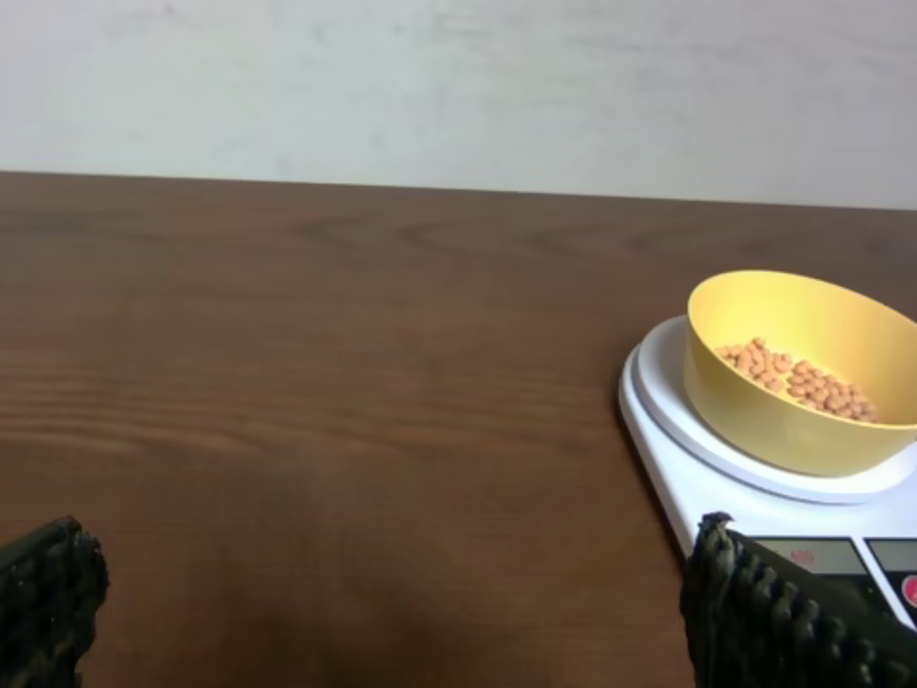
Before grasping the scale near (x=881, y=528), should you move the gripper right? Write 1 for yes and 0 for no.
1
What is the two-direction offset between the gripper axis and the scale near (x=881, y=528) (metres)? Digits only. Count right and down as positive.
(0.220, 0.126)
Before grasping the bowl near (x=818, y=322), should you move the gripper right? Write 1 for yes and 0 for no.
1
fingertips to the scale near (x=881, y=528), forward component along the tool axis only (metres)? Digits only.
0.145
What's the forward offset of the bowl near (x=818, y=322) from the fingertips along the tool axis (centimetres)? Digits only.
23.6
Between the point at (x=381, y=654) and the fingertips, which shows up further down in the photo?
the point at (x=381, y=654)
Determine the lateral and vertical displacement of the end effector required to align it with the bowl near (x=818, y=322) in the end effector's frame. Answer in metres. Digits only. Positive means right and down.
(0.228, 0.064)
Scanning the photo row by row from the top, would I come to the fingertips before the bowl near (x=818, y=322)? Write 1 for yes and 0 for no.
0
